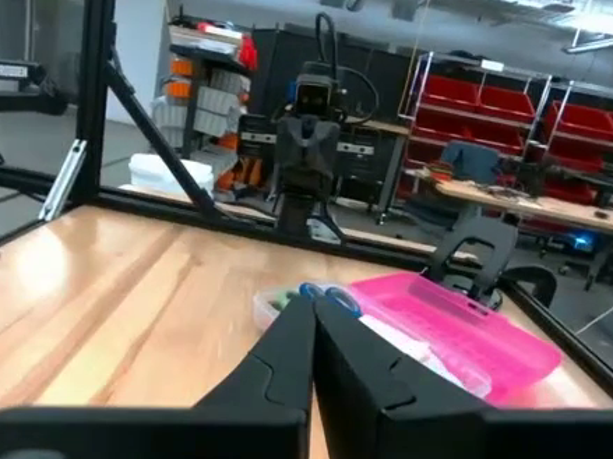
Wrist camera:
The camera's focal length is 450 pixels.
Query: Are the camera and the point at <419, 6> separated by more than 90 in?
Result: yes
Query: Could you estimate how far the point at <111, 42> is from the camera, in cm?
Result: About 67.4 cm from the camera.
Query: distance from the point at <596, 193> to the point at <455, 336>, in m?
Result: About 3.918 m, straight-line.
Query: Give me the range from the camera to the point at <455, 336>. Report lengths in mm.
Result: Close to 540 mm.
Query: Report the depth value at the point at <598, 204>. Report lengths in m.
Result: Looks like 3.808 m.
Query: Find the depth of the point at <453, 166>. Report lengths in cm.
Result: About 350.3 cm from the camera.
